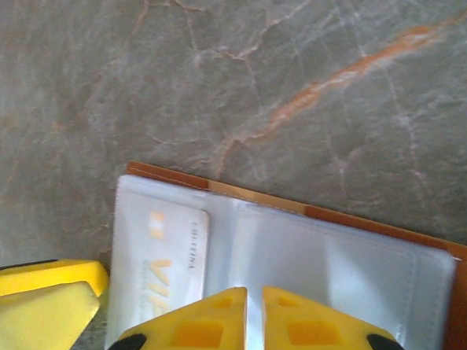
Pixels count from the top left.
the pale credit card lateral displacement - 1.6 inches left.
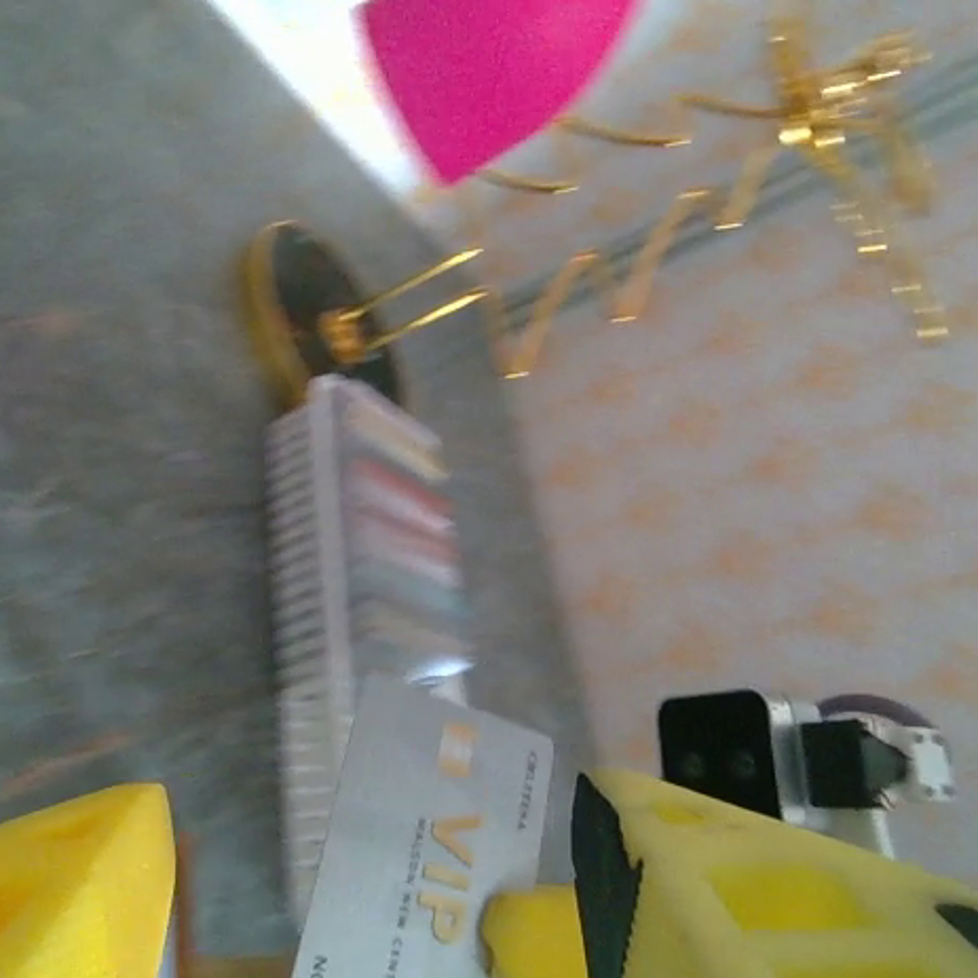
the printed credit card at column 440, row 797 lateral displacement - 0.5 inches right.
